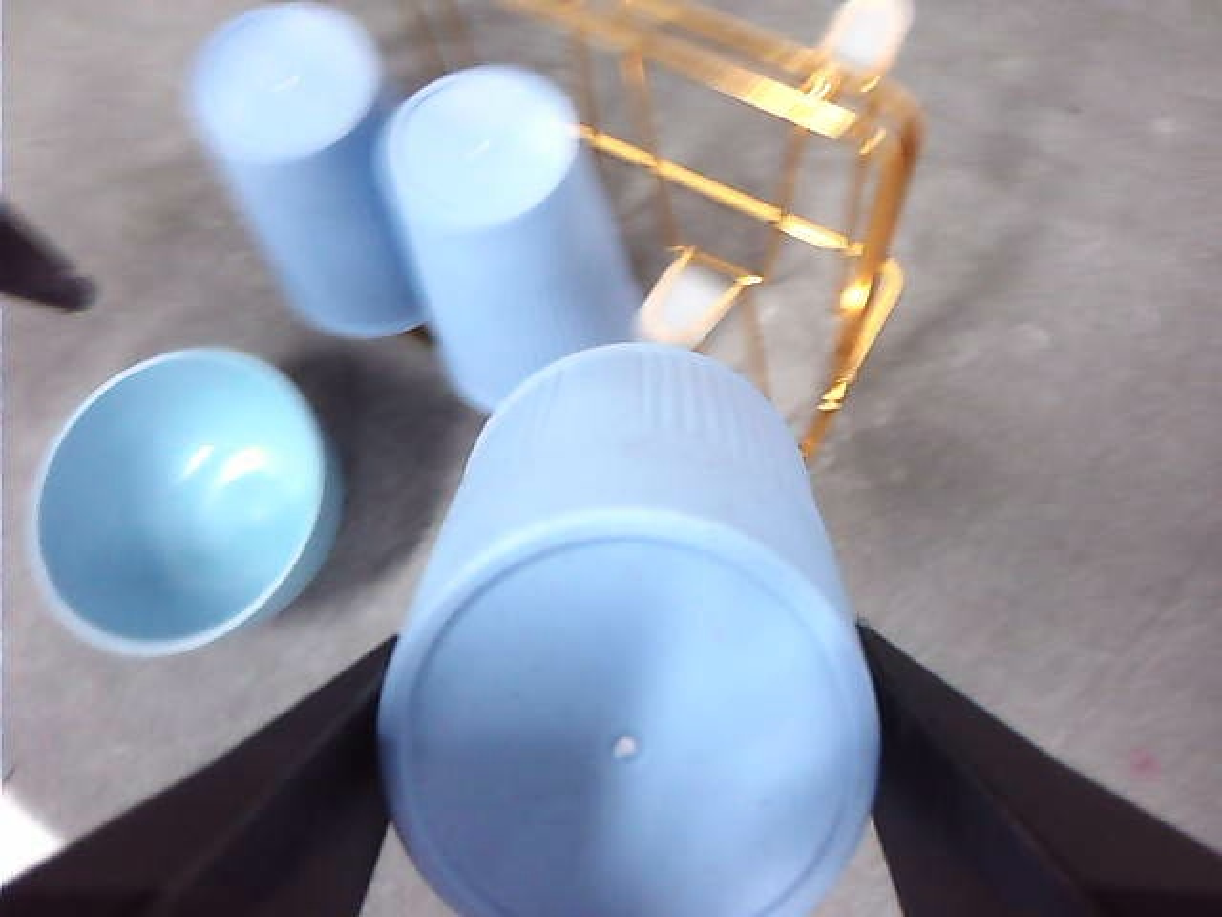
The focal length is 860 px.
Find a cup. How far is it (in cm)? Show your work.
Pixel: (631, 717)
Endpoints: (405, 630), (854, 630)
Span in pixels = 854 − 405 = 449 px
Actual span ≈ 4.8 cm
Distance from the camera = focal length × actual span / span in pixels = 860 × 4.8 / 449 = 9.2 cm
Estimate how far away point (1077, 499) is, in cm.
33.6
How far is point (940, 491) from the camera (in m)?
0.34
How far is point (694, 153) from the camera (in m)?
0.40
